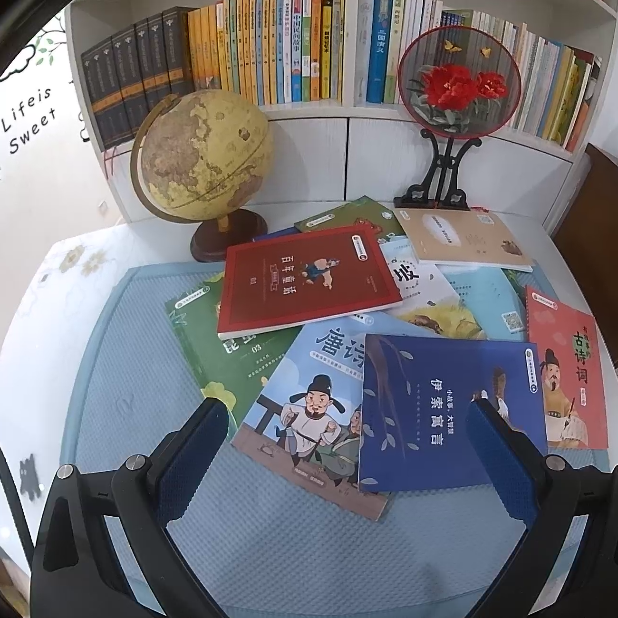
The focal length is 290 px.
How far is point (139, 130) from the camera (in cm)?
24.2
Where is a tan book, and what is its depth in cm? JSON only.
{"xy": [462, 238], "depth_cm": 44.5}
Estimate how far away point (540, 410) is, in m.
0.284
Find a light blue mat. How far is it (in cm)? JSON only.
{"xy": [301, 547], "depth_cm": 21.7}
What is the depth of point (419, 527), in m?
0.232
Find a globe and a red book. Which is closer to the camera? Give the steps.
Globe: at (201, 157), depth ≈ 26.6 cm
Red book: at (301, 281), depth ≈ 37.9 cm
Compare the depths: 26.6 < 37.9
Closer to the camera: globe
